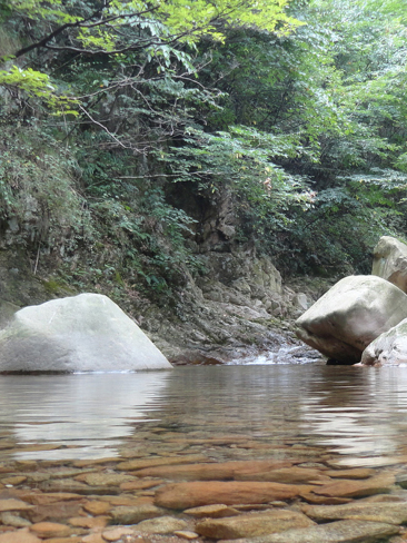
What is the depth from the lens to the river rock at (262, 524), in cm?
91.9
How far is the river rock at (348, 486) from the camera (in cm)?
113.9
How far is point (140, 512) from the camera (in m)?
0.991
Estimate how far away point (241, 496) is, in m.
1.112
